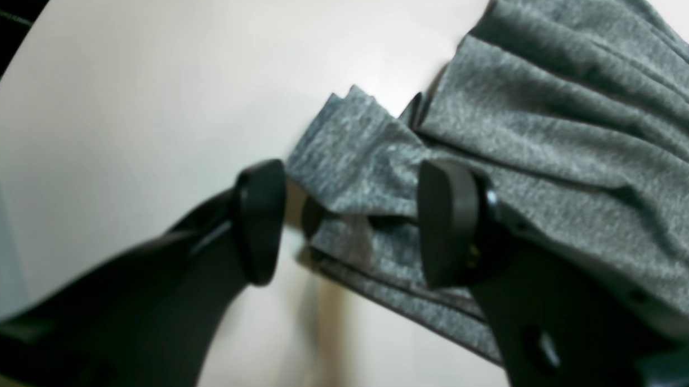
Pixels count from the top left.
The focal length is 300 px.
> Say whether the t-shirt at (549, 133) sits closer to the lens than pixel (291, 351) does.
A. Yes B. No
B.
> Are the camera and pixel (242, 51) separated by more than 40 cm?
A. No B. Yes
A.
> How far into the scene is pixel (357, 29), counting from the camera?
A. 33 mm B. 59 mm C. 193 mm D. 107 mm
C.
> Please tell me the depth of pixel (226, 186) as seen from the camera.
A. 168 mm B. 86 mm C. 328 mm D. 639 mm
A.
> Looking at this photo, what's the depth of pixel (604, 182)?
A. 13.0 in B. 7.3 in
B.
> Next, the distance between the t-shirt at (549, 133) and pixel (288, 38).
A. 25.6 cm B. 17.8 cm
B.
